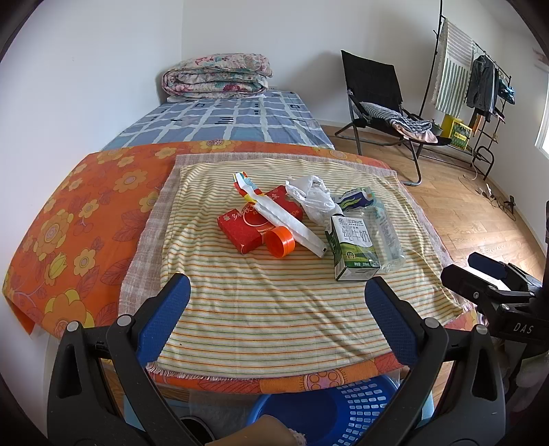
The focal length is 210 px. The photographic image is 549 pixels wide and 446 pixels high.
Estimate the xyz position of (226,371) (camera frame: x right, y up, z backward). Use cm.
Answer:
(-5.9, -18.7, -20.2)

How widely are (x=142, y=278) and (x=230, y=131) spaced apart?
663 millimetres

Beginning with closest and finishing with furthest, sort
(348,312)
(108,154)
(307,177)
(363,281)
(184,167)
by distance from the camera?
(348,312) → (363,281) → (307,177) → (184,167) → (108,154)

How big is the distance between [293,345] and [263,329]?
4.5 cm

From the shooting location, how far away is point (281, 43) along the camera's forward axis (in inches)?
52.35

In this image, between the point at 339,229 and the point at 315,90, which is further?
the point at 315,90

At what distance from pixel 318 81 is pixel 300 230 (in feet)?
5.745

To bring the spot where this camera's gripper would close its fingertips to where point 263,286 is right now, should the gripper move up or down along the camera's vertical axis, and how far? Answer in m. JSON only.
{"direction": "down", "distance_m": 0.065}

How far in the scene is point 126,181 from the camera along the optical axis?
0.462m

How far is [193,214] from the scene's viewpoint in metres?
0.376

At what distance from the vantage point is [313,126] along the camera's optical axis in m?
0.897

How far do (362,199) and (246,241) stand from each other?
233mm

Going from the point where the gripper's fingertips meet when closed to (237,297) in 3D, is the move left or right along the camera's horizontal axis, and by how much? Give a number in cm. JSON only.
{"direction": "left", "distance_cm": 5.3}

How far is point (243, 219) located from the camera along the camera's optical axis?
0.348 m

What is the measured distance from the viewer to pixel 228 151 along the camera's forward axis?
0.593 m

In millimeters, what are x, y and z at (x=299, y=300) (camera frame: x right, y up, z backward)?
(34, -117, -281)

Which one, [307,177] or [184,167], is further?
[184,167]

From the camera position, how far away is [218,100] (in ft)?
3.888

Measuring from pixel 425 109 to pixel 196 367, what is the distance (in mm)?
2360

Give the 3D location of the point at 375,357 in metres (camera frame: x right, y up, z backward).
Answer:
(0.142, -0.200, -0.226)

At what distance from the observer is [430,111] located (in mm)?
1486

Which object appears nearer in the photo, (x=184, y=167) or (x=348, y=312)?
(x=348, y=312)

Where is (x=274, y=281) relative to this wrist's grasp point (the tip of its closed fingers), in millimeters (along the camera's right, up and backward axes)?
(-1, -60, -169)

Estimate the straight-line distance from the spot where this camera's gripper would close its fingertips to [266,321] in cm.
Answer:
16.4

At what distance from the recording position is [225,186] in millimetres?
444

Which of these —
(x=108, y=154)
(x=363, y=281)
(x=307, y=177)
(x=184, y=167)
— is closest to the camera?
(x=363, y=281)

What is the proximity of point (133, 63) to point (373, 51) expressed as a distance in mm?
1879
